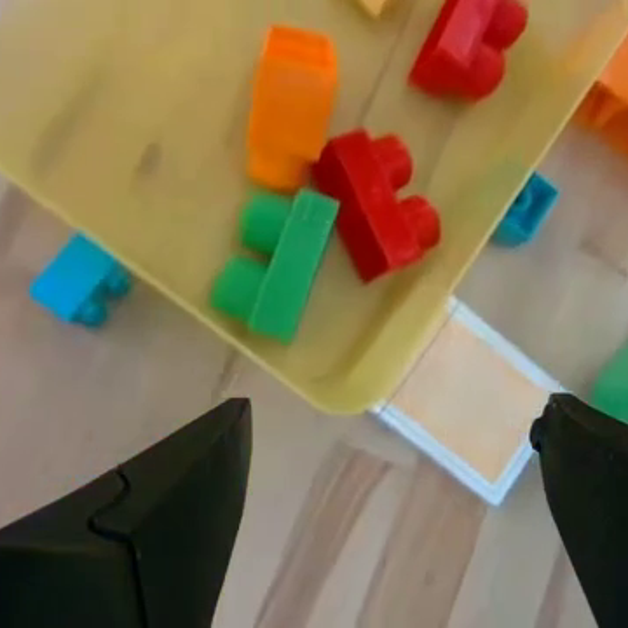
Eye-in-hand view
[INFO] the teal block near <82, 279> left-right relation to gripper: Left.
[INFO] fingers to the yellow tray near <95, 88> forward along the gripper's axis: 18.2 centimetres.
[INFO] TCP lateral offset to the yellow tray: 12.4 centimetres to the left.
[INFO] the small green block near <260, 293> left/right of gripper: Left.
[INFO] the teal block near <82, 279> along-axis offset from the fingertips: 11.4 centimetres.
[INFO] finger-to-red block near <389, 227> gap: 14.9 centimetres.
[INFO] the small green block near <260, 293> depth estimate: 23.4 centimetres.
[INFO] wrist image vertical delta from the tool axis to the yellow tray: 6.7 centimetres up.
